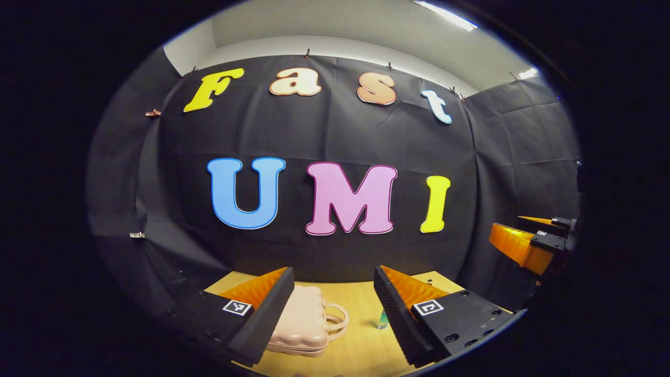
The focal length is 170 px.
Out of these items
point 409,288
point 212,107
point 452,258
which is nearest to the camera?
point 409,288

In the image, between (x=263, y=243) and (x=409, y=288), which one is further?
(x=263, y=243)

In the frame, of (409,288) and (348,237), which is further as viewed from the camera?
(348,237)

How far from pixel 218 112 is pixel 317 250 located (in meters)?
0.886

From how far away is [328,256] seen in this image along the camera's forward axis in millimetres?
677

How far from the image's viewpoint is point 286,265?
672mm

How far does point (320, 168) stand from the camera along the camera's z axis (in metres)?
0.652

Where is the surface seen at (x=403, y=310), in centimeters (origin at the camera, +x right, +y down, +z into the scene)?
(4.0, 7.7, 6.6)

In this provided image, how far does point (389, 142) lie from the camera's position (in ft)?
2.271

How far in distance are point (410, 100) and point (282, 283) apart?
1052mm

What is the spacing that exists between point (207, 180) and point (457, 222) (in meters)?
1.283

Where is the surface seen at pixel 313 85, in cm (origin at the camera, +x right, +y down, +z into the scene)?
(-10.1, -58.4, 65.9)

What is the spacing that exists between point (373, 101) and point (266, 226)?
832mm

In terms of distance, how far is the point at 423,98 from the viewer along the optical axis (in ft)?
2.524

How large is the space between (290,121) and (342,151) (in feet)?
0.892

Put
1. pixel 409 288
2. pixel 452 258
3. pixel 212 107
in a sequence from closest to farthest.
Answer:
1. pixel 409 288
2. pixel 212 107
3. pixel 452 258

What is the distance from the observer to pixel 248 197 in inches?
24.43

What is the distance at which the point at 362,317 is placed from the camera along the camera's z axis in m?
0.430

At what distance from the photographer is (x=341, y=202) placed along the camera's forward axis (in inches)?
26.10

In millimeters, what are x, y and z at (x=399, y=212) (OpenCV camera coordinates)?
(287, 103, 688)

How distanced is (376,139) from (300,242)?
0.600 m

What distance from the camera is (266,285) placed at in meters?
0.100
